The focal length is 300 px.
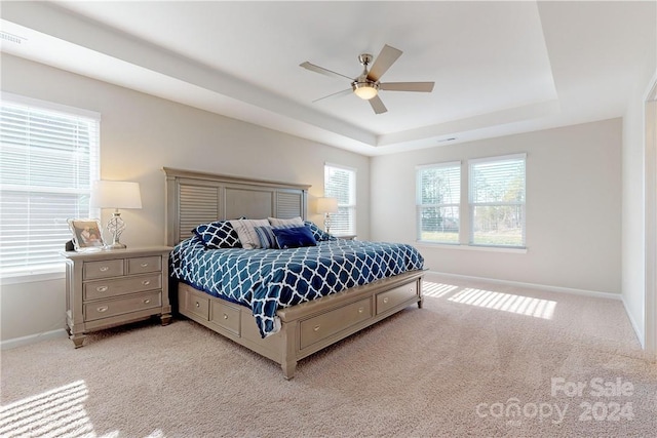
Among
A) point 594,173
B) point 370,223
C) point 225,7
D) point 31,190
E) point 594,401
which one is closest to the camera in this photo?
point 594,401

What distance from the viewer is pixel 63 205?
2.95 meters

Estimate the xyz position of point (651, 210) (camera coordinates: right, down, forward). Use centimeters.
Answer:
(274, -7, 259)

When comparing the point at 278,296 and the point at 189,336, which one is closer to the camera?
the point at 278,296

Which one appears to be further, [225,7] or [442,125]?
[442,125]

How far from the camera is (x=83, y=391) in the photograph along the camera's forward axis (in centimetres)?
198

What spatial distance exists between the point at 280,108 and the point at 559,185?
4.22 metres

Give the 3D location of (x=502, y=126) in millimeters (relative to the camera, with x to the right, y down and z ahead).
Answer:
(2602, -1381, 4555)

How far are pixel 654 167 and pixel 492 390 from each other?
2.36 meters

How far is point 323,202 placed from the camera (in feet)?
17.0

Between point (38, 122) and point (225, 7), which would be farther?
point (38, 122)

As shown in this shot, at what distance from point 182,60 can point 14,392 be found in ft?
9.85

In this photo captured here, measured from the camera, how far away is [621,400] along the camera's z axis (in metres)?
1.89

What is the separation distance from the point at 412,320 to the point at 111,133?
376 cm

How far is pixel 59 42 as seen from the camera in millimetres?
2432

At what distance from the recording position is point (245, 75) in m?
3.43

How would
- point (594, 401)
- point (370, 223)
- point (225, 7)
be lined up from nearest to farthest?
point (594, 401), point (225, 7), point (370, 223)

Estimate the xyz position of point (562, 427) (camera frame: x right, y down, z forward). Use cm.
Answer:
(127, 114, 166)

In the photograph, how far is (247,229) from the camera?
3586mm

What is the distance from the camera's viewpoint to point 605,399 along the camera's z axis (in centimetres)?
189

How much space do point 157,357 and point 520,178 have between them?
5.38 metres

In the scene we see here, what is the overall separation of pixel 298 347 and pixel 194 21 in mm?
2723

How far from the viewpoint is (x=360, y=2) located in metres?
2.26
